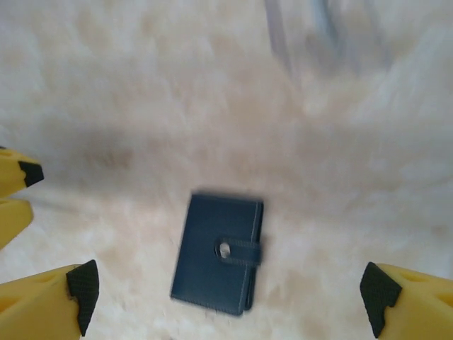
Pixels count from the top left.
What advance is still needed to bring the fingertips level with the card holder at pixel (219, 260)? Measure in cm. A rough figure will do. Write numbers in words.
Answer:
thirteen centimetres
